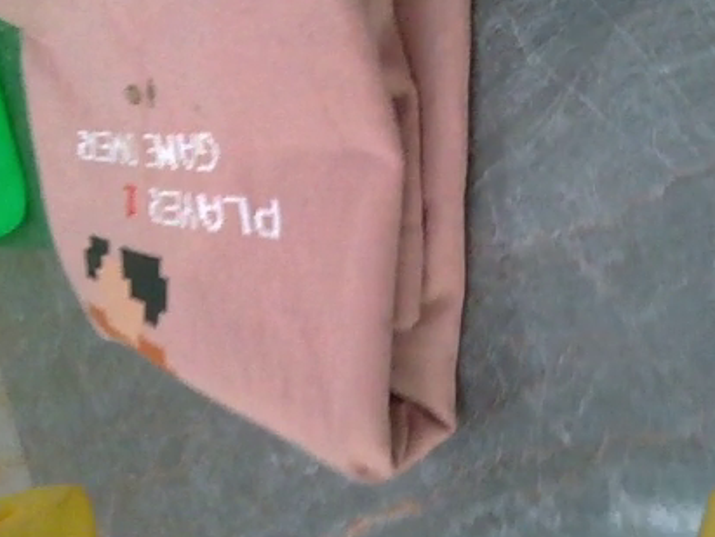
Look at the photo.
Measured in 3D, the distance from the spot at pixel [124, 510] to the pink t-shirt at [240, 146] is 36.6 cm.
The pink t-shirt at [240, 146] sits 21.3 cm from the camera.
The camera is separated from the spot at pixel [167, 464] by 40.5 cm.
